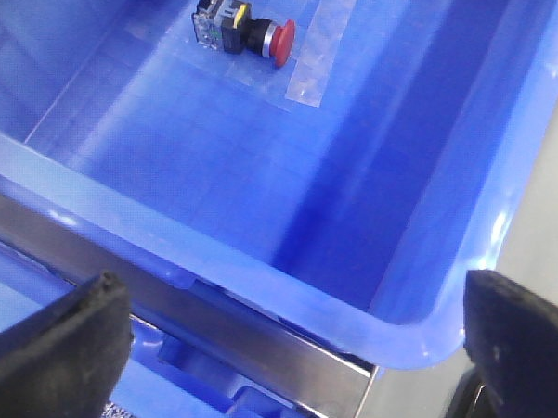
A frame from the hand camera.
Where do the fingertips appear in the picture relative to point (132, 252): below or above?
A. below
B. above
A
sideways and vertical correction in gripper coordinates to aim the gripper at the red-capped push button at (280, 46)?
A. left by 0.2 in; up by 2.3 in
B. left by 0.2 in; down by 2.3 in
A
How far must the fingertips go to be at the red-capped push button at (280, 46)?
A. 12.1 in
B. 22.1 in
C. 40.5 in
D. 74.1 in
A
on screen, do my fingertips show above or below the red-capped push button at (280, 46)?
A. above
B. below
B
